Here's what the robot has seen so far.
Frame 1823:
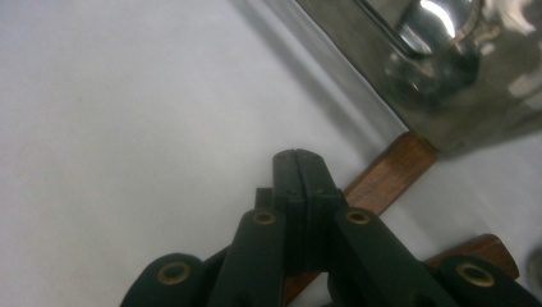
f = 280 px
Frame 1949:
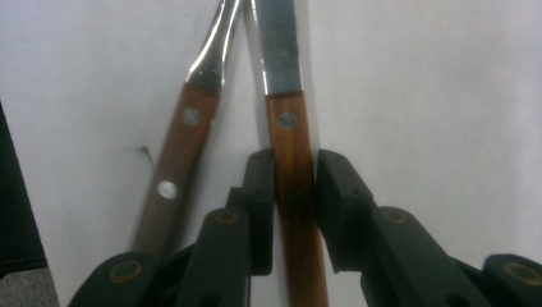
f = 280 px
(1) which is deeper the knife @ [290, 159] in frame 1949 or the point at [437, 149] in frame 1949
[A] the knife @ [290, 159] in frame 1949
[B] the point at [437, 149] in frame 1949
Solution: [B] the point at [437, 149] in frame 1949
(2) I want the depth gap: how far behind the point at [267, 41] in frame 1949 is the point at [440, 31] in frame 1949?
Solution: 0.9 inches
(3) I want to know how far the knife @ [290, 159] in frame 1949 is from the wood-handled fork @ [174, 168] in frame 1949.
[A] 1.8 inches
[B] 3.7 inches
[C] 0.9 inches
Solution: [A] 1.8 inches
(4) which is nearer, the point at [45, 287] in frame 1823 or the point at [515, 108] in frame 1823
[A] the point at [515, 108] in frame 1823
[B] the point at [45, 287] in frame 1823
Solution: [A] the point at [515, 108] in frame 1823
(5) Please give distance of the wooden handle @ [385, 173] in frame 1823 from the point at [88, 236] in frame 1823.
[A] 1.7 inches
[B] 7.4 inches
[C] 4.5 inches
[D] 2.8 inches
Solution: [C] 4.5 inches
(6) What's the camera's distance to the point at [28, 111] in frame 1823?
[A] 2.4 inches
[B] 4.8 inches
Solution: [B] 4.8 inches
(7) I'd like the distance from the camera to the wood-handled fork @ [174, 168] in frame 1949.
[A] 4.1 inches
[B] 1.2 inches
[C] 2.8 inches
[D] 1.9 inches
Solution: [A] 4.1 inches
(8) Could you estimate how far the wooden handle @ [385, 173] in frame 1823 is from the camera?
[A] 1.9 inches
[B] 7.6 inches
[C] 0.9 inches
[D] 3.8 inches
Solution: [D] 3.8 inches
